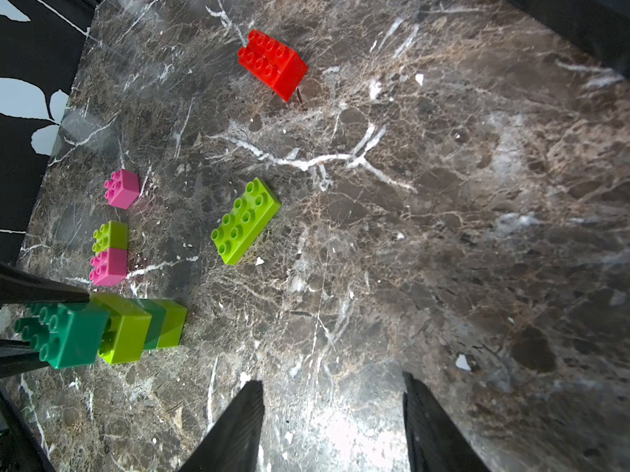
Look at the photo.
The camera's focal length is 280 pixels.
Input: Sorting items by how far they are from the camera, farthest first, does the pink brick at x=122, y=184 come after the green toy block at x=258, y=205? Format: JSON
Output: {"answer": "no"}
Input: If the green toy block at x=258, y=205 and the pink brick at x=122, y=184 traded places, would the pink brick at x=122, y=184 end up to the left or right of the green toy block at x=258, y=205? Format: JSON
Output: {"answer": "right"}
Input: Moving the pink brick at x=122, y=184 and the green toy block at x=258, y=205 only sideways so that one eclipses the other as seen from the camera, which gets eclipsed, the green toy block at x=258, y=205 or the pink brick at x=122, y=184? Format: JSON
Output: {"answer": "the pink brick"}
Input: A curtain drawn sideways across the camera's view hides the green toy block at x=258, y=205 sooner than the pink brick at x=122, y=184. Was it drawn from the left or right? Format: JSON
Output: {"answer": "right"}
